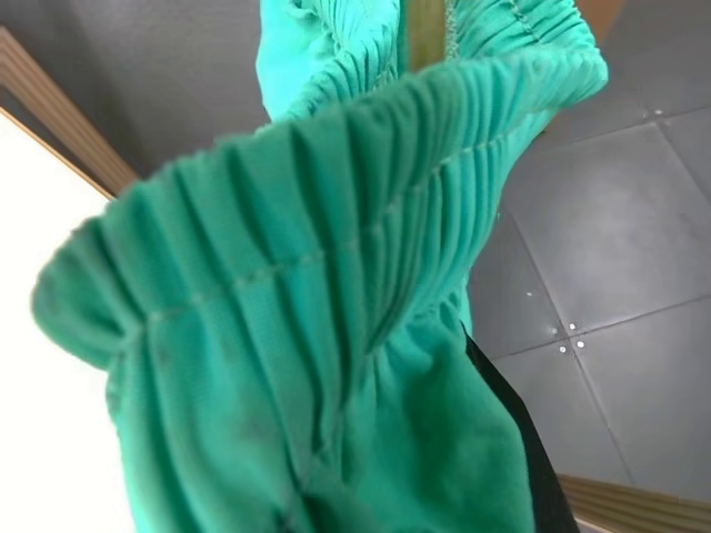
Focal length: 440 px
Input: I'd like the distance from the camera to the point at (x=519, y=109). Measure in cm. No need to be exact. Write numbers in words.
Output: seven centimetres
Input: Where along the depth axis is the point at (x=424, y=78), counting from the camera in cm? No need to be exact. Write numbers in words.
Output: six centimetres
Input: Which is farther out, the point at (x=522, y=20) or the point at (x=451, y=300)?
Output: the point at (x=522, y=20)
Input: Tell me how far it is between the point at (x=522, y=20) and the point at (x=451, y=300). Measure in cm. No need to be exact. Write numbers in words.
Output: seven centimetres
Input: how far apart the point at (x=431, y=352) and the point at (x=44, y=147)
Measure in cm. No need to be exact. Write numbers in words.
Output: forty centimetres
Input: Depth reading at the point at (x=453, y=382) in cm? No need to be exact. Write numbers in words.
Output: seven centimetres
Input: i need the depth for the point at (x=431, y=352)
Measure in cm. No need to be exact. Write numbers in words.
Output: seven centimetres
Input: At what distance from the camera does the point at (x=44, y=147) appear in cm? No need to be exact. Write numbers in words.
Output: thirty-five centimetres
